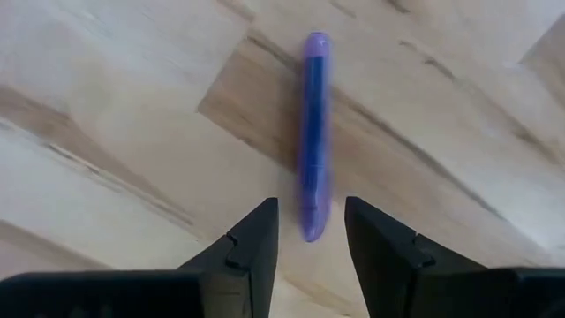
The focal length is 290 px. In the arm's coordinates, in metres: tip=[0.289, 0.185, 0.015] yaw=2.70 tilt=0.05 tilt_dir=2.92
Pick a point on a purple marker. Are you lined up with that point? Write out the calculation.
Purple marker: at (313, 132)
Spot straight below the gripper: (309, 188)
Offset right in the picture ≈ 0.001 m
Offset up in the picture ≈ 0.025 m
Picture right, in the arm's axes = (cos(yaw), sin(yaw)) = (cos(2.70), sin(2.70)) = (-0.904, 0.427)
Picture up, in the arm's axes = (-sin(yaw), cos(yaw)) = (-0.427, -0.904)
Move = offset right * picture right + offset up * picture up = 0.001 * (-0.904, 0.427) + 0.025 * (-0.427, -0.904) = (-0.012, -0.022) m
Goal = tip + move = (0.289, 0.185) + (-0.012, -0.022) = (0.277, 0.163) m
Length of the move = sqrt((-0.012)^2 + (-0.022)^2) = 0.025 m
Lined up (within 0.02 m)? 0.025 >= 0.02, so no
